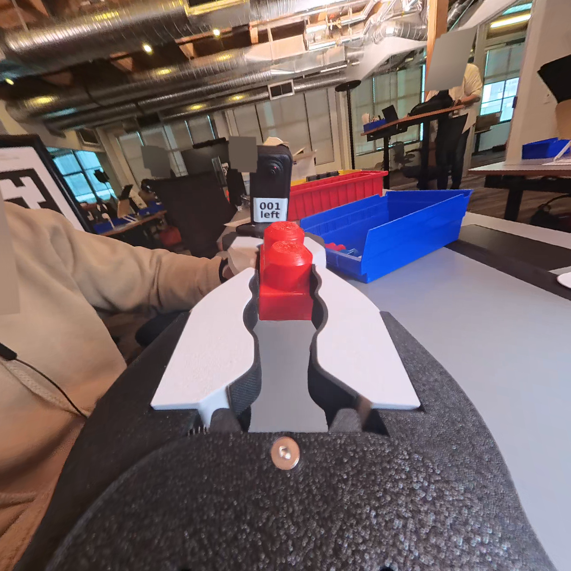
Input: The spot at pixel (241, 302) is how far from the camera? Answer in cm. No need to be exact.
Output: 10 centimetres
Input: How far does the camera sit from the spot at pixel (551, 112)? Answer in cm. No need to be exact.
Output: 358 centimetres
Input: depth check: the spot at pixel (33, 84) vs the spot at pixel (48, 423), which is farther
Output: the spot at pixel (33, 84)
